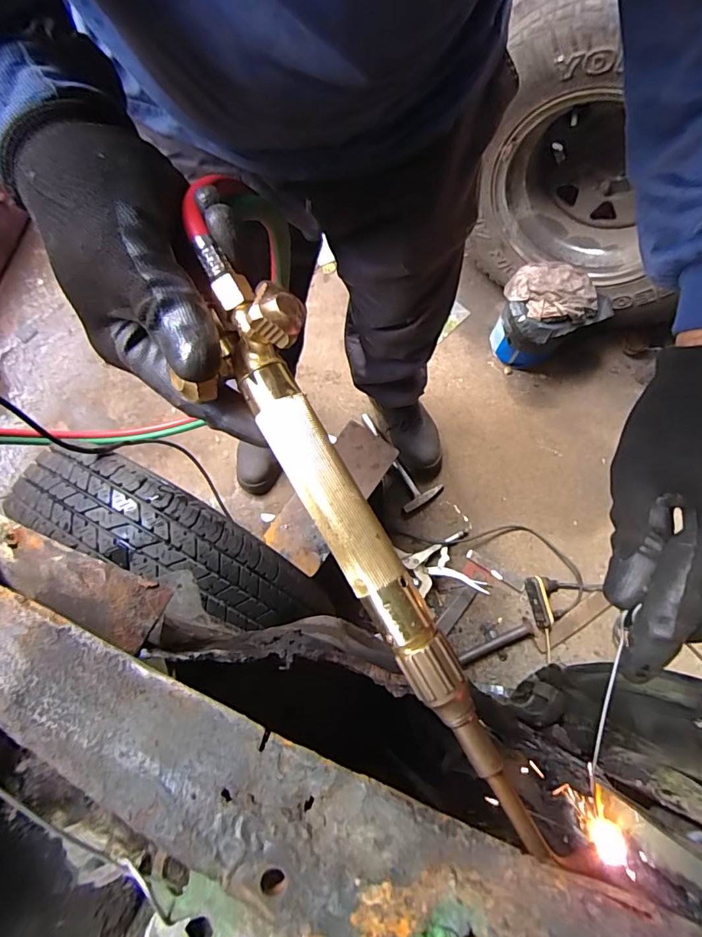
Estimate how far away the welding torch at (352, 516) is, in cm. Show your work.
Edge pixels: (228, 177), (530, 850)
True span ≈ 33.7 cm
Span in pixels = √((530 - 228)² + (850 - 177)²) = 738 px
Focal length ≈ 460 px
Depth = focal length × true span / span in pixels = 460 × 33.7 / 738 = 21.0 cm
